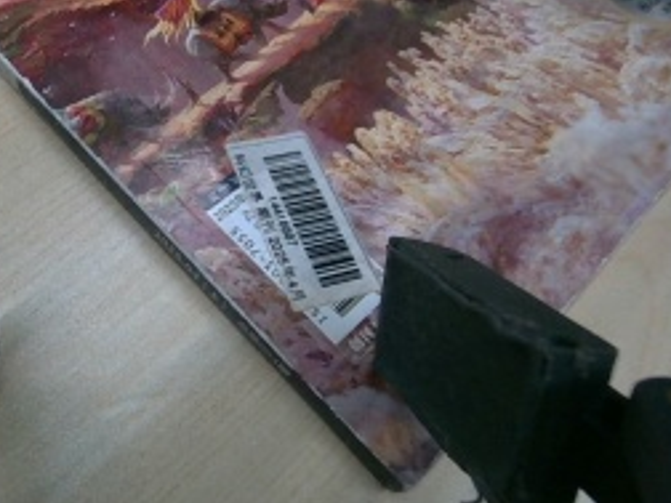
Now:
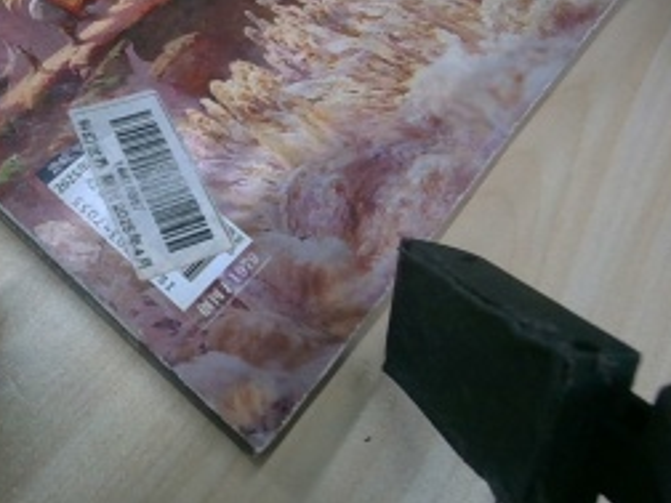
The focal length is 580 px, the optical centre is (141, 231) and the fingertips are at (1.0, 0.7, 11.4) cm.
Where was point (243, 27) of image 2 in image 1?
[386, 78]
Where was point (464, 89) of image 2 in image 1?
[605, 153]
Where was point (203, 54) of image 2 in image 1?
[348, 101]
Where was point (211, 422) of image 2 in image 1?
[354, 454]
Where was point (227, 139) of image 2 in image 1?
[372, 186]
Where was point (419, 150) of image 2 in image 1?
[560, 210]
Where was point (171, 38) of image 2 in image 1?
[318, 83]
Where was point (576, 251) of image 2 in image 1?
out of view
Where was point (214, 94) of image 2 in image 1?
[359, 141]
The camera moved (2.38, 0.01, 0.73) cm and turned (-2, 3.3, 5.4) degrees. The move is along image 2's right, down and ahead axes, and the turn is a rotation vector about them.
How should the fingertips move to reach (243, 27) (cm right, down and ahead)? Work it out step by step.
Match in image 1: (386, 78)
Lens distortion: small
Corrected for the turn = (386, 78) rotated by (2, -3.3, -5.4) degrees = (334, 39)
Shift in x = 334 − 243 = 91 px
Pixels from centre = 334 − 141 = 193 px
Depth = (focal length × move right − pixels from centre × move ahead) ÷ shift = (580 × 2.38 − 193 × 0.73) ÷ 91 = (1380.4 − 140.89) ÷ 91 = 1239.51 ÷ 91 = 13.6 cm
Right of the camera = (x − centre x) × depth ÷ focal length = (243 − 141) × 13.6 ÷ 580 = 2.4 cm
Down from the camera = (y − centre y) × depth ÷ focal length = (27 − 231) × 13.6 ÷ 580 = -4.8 cm
From the fingertips = (right, down, depth) − fingertips = (2.4, -4.8, 13.6) − (1.0, 0.7, 11.4) = (1.4, -5.5, 2.2) cm
Would closing now pinch that exact spot? no
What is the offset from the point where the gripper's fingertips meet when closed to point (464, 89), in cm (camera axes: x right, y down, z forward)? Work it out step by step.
Match in image 1: (605, 153)
Lens distortion: small
Corrected for the turn = (605, 153) rotated by (2, -3.3, -5.4) degrees = (546, 96)
Shift in x = 546 − 464 = 82 px
Pixels from centre = 546 − 141 = 405 px
Depth = (focal length × move right − pixels from centre × move ahead) ÷ shift = (580 × 2.38 − 405 × 0.73) ÷ 82 = (1380.4 − 295.65) ÷ 82 = 1084.75 ÷ 82 = 13.2 cm
Right of the camera = (x − centre x) × depth ÷ focal length = (464 − 141) × 13.2 ÷ 580 = 7.4 cm
Down from the camera = (y − centre y) × depth ÷ focal length = (89 − 231) × 13.2 ÷ 580 = -3.2 cm
From the fingertips = (right, down, depth) − fingertips = (7.4, -3.2, 13.2) − (1.0, 0.7, 11.4) = (6.4, -3.9, 1.8) cm
Would closing now pinch that exact spot? no
